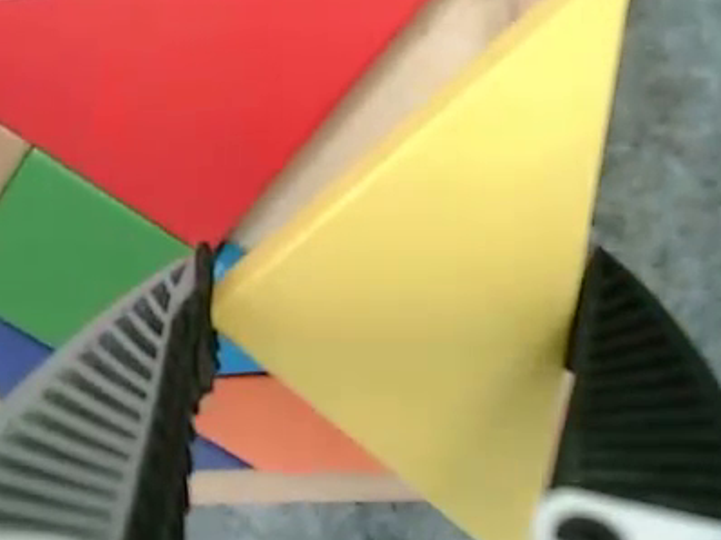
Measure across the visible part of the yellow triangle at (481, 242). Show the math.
Real size ~ 3.7 cm
Edge pixels: (300, 213), (584, 260)
Size in pixels = sqrt((584 - 300)**2 + (260 - 213)**2) = 288 px
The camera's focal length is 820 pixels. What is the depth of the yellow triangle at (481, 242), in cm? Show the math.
Depth = focal length * real size / size in pixels = 820 * 3.7 / 288 = 10.5 cm
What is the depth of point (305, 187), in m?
0.142
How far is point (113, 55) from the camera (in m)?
0.125
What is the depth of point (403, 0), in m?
0.117
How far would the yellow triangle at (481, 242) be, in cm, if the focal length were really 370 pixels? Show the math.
Depth = focal length * real size / size in pixels = 370 * 3.7 / 288 = 4.8 cm
